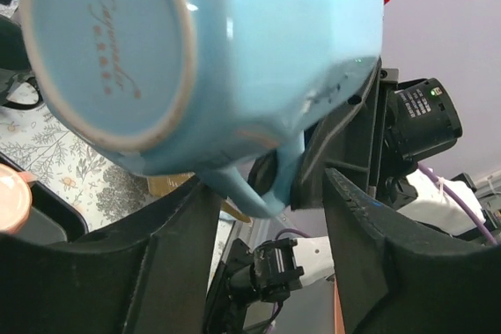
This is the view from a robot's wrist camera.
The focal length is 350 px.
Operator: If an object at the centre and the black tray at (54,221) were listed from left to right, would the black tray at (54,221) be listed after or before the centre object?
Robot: Before.
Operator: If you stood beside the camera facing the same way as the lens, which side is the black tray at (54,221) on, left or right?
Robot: Left.
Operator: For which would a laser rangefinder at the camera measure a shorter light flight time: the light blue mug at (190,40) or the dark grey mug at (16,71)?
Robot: The light blue mug.
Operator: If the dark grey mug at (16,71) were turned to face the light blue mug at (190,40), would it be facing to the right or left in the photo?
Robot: Right.
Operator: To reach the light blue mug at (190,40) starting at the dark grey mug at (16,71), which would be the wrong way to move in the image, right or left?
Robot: Left.
